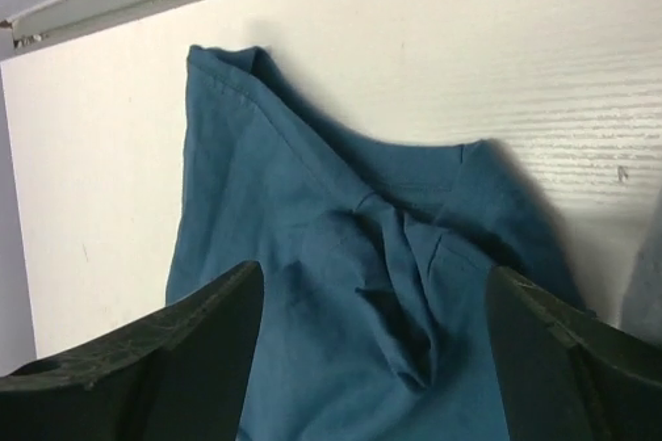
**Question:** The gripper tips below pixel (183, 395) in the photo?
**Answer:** no

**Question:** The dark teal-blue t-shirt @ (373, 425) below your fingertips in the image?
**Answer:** yes

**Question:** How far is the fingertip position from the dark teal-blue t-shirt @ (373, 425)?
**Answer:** 112 millimetres

